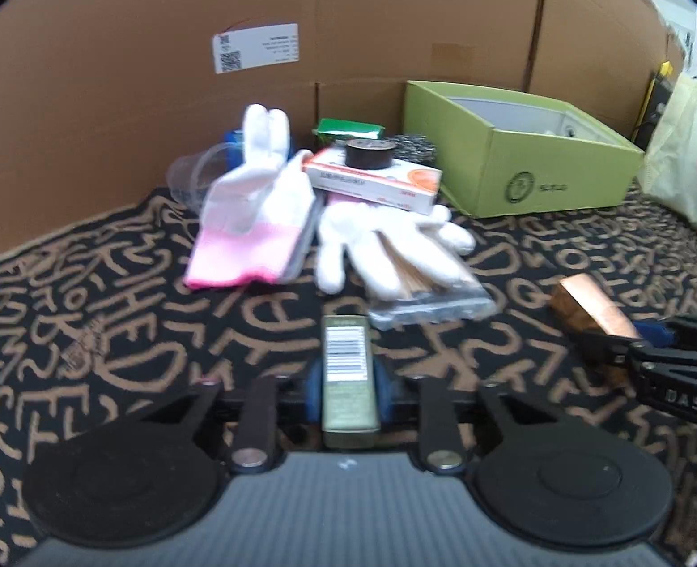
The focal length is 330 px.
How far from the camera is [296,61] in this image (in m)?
0.27

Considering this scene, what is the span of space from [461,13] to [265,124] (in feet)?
0.92

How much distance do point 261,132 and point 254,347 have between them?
0.16 meters

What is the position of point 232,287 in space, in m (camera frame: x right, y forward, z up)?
(-0.074, 0.205, -0.003)

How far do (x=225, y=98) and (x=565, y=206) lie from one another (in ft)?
1.19

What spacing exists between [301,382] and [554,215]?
1.040 ft

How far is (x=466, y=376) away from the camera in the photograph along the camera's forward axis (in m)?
0.17

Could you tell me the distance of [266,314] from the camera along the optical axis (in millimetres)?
192

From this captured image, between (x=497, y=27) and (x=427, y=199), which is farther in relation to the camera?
(x=497, y=27)

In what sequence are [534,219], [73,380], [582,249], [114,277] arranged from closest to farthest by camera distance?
[73,380]
[114,277]
[582,249]
[534,219]

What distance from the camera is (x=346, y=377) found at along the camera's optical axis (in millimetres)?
122

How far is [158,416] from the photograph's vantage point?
0.234 feet

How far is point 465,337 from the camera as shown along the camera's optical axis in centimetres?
18.5

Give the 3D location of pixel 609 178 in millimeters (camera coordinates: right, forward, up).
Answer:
(302, 284, 121)

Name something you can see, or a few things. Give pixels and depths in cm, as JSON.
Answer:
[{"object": "white barcode label", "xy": [348, 380], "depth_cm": 12.1}]

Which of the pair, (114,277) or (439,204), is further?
(439,204)

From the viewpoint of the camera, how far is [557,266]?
238mm

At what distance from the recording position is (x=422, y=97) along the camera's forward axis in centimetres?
30.1
